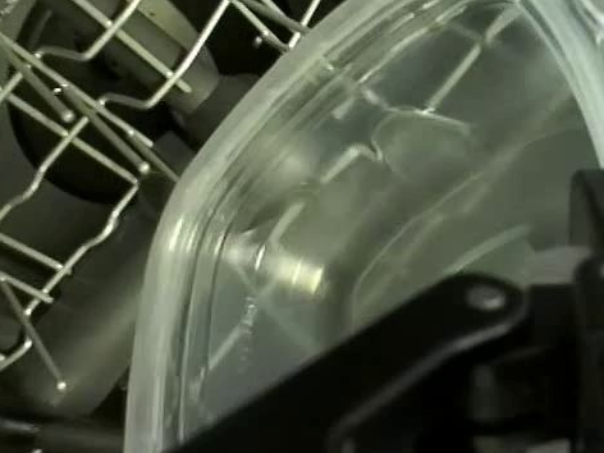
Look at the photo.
Please report the distance between the lens and the spot at (366, 434). Use a full sentence. The distance from the camera to the spot at (366, 434) comes out to 10.0 cm.
Less than 6 cm from the camera: is that where the spot at (338, 371) is? (yes/no) no
What's the depth of the spot at (561, 311) in this frame? Use a full sentence. In camera coordinates, the spot at (561, 311) has a depth of 12.2 cm.
Tell me the distance between the spot at (599, 257) and the spot at (7, 81). Use a full sentence. The distance of the spot at (599, 257) from the spot at (7, 81) is about 38.8 cm.
By how much does the camera's distance to the spot at (77, 33) exceed its distance to the spot at (599, 257)? Use a full sentence. The distance from the camera to the spot at (77, 33) exceeds that to the spot at (599, 257) by 31.7 cm.
The spot at (572, 311) is how far from the camera? Use a full sentence. Relative to the camera, the spot at (572, 311) sits at a depth of 11.7 cm.
Report the depth value at the spot at (7, 81). Use a full sentence. The spot at (7, 81) has a depth from the camera of 46.4 cm.
